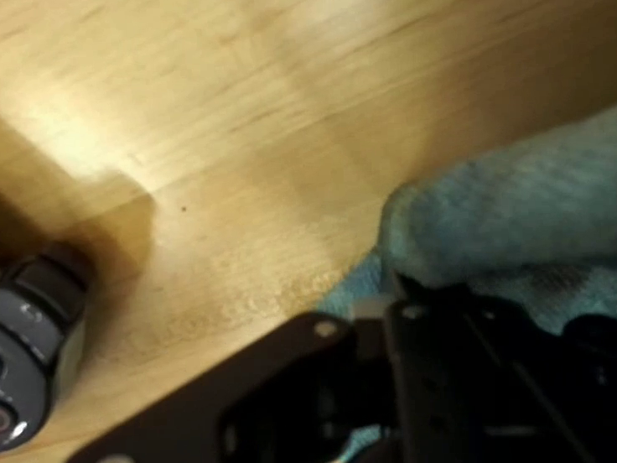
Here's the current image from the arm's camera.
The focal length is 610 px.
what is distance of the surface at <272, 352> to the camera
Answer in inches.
About 4 inches.

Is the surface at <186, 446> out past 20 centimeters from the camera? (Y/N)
N.

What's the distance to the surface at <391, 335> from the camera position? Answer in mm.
The camera is 118 millimeters from the surface at <391, 335>.

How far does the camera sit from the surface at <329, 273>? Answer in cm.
Its depth is about 18 centimeters.

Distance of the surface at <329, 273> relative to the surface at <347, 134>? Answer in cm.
Roughly 4 centimeters in a straight line.

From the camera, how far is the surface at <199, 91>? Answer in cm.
16 centimeters, roughly.

